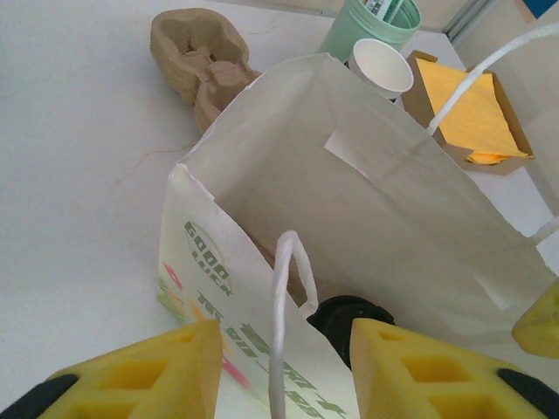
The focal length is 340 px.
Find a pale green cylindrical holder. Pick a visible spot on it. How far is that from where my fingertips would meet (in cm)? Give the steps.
Where the fingertips would meet: at (285, 336), depth ≈ 9.4 cm
Pale green cylindrical holder: at (355, 24), depth ≈ 44.4 cm
Ahead = object depth − fingertip depth = 44.4 − 9.4 = 35.0 cm
Right of the fingertips ≈ 9.7 cm
Down from the fingertips ≈ -27.6 cm
Distance = √(ahead² + right² + down²) = √(35.0² + 9.7² + (-27.6)²) = 45.6 cm
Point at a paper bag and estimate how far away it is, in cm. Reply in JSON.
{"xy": [311, 154], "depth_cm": 23.4}
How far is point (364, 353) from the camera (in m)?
0.081
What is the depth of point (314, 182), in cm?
25.3
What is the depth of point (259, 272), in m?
0.126
